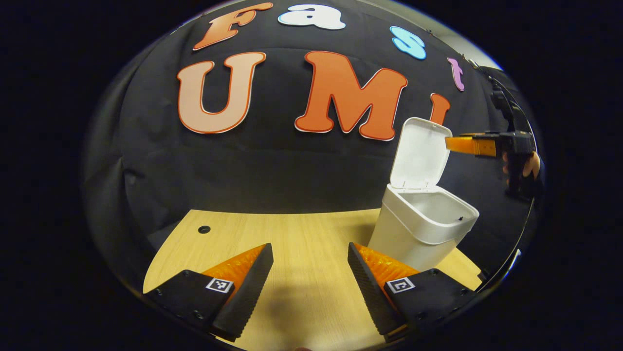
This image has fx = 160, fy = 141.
Say whether pixel x=316, y=119 is located less than 800mm from the camera that shot this. Answer yes or no.
yes
Which is farther from the spot the photo was taken from, pixel x=315, y=188 or pixel x=242, y=138?
pixel x=315, y=188
How far are pixel x=206, y=200 and pixel x=393, y=139 from each other? No need to be exact.
721mm
